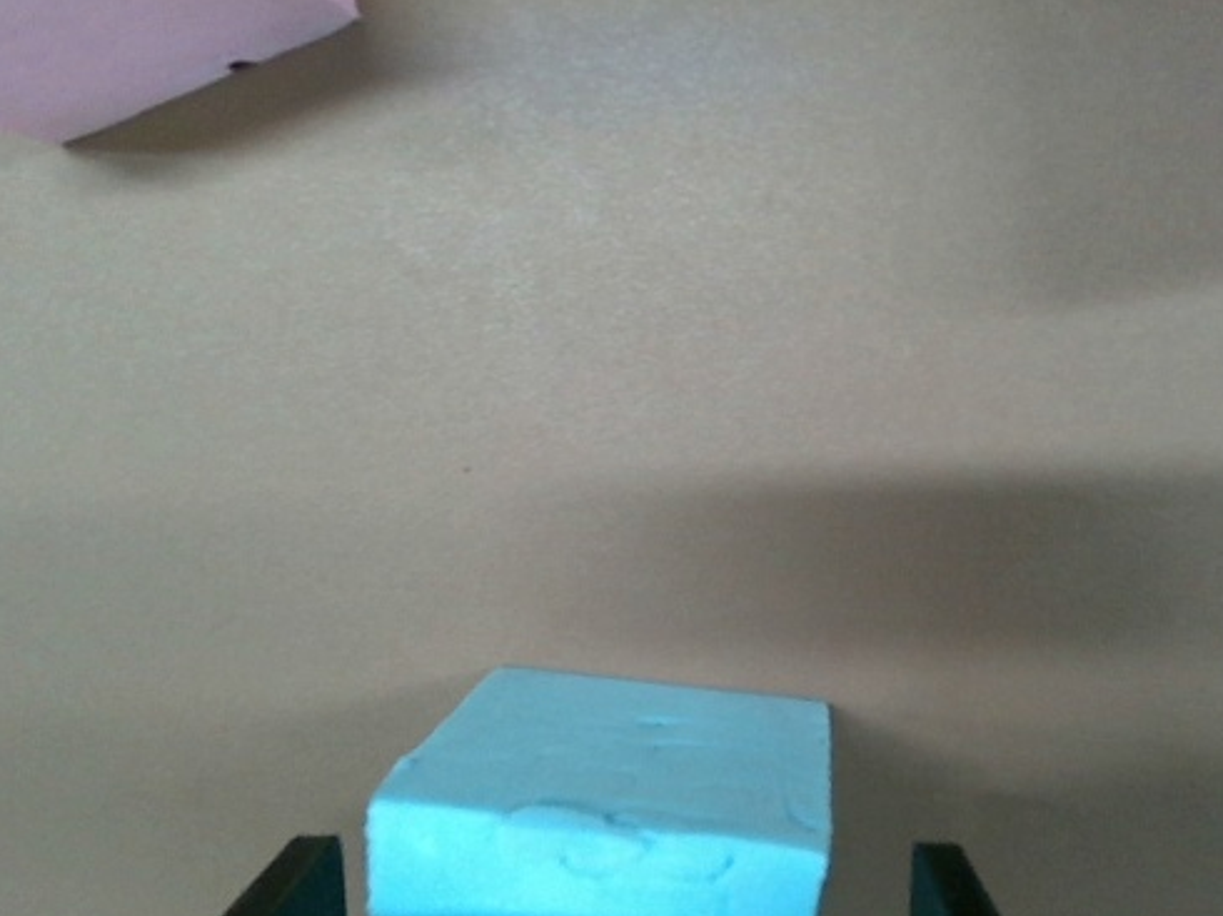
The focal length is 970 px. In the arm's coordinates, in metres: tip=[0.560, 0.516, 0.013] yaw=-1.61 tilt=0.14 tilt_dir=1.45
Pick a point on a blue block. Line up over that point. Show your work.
Blue block: at (597, 852)
Where the gripper would land: (636, 864)
Offset right in the image ~ 0.002 m
Offset up in the image ~ 0.018 m
Image right, in the arm's axes = (cos(yaw), sin(yaw)) = (cos(-1.61), sin(-1.61)) = (-0.039, -0.999)
Image up, in the arm's axes = (-sin(yaw), cos(yaw)) = (0.999, -0.039)
Move = offset right * image right + offset up * image up = 0.002 * (-0.039, -0.999) + 0.018 * (0.999, -0.039) = (0.018, -0.003) m
New position = tip + move = (0.560, 0.516) + (0.018, -0.003) = (0.578, 0.513) m
Length of the move = sqrt(0.018**2 + (-0.003)**2) = 0.018 m
Lined up already (within 0.02 m)? 0.018 < 0.02, so yes
